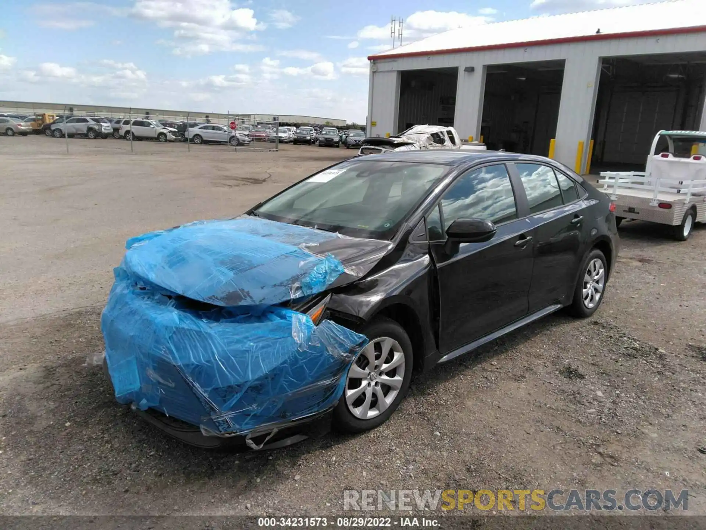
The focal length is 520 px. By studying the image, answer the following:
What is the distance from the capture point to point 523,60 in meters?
22.4

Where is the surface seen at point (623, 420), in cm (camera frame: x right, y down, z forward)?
(179, 103, 345)

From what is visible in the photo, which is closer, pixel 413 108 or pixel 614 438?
pixel 614 438

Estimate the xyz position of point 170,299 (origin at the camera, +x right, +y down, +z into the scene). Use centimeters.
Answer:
(-98, 18, 280)

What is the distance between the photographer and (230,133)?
3919 centimetres

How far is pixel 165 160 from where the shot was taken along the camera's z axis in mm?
23359

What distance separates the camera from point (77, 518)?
247 cm

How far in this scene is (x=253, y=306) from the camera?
2664mm

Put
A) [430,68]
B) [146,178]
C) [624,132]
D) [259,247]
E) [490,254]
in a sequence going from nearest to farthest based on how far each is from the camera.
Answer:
[259,247]
[490,254]
[146,178]
[430,68]
[624,132]

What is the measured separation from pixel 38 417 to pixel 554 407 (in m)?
3.36

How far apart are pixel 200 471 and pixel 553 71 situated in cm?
2960

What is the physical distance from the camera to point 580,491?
110 inches

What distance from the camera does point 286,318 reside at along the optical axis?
2648 millimetres

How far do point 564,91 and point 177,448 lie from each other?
879 inches

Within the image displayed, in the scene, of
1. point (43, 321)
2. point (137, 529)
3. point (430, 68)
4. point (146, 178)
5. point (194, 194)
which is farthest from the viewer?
point (430, 68)

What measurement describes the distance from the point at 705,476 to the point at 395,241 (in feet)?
7.22

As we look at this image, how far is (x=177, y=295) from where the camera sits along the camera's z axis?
2799 millimetres

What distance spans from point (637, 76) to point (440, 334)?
97.7 ft

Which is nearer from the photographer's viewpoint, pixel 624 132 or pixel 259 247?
pixel 259 247

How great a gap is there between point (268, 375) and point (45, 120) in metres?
47.6

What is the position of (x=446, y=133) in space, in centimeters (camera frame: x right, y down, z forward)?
(320, -447, 1775)

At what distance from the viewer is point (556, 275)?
15.1 feet

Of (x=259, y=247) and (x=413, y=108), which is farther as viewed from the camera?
(x=413, y=108)
